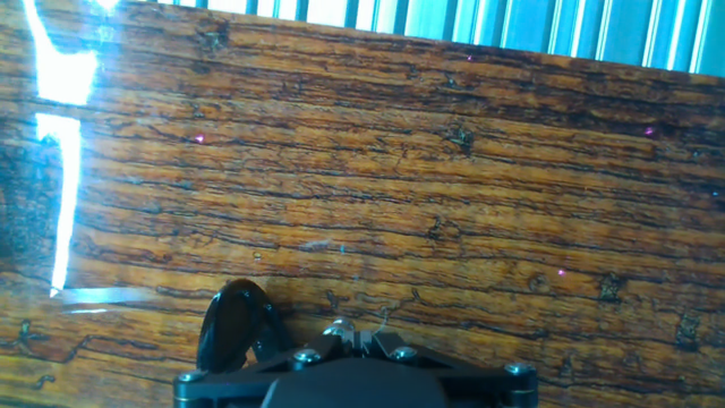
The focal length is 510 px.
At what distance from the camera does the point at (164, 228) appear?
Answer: Maybe 42.7 cm.
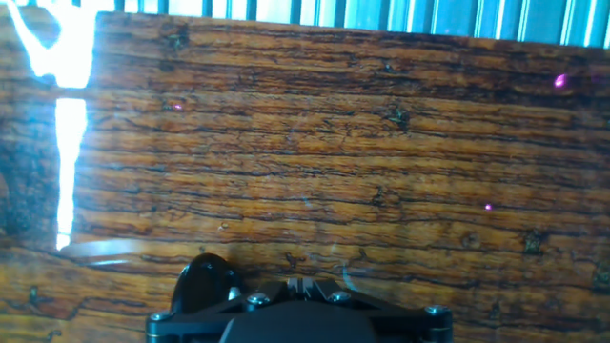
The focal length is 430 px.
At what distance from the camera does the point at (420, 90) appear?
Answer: Maybe 39.4 cm.
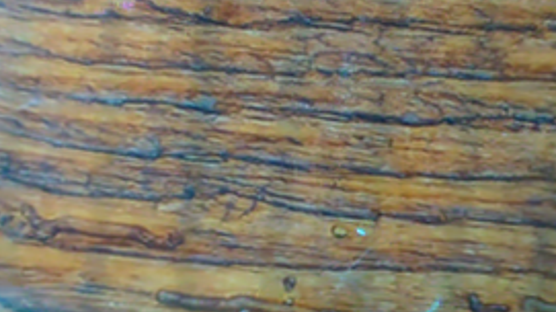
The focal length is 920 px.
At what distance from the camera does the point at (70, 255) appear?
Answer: Maybe 42.5 cm.
